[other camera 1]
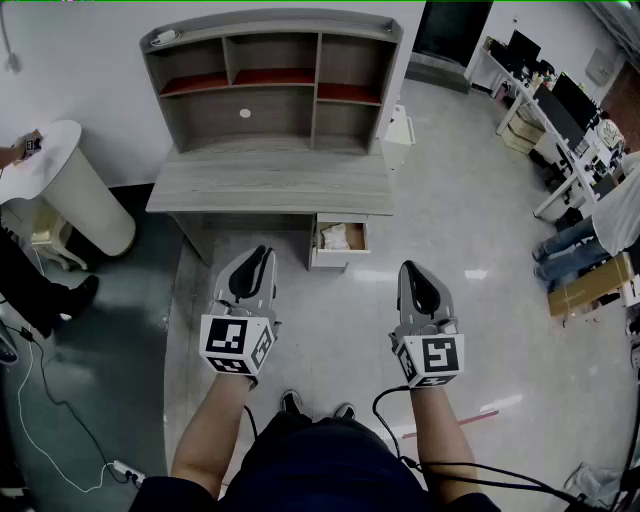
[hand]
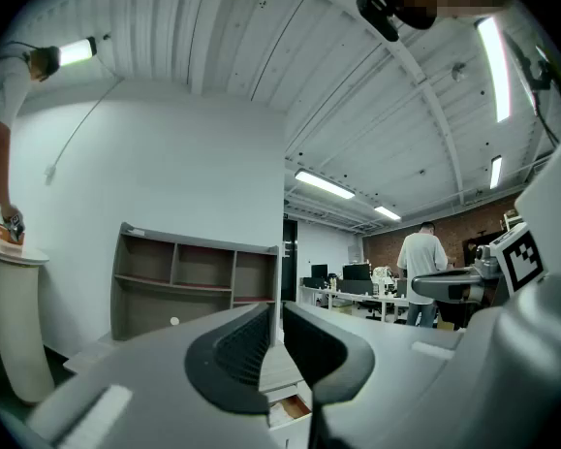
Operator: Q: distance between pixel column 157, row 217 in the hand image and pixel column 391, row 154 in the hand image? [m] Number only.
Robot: 3.04
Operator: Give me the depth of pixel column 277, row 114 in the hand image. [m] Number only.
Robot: 1.46
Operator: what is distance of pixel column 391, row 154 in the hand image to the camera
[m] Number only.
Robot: 1.96
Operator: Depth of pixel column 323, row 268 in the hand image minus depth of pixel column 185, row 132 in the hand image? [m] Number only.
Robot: 2.46
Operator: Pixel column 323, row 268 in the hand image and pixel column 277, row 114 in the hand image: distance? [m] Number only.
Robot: 3.17
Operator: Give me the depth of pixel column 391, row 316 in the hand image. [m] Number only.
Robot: 2.57
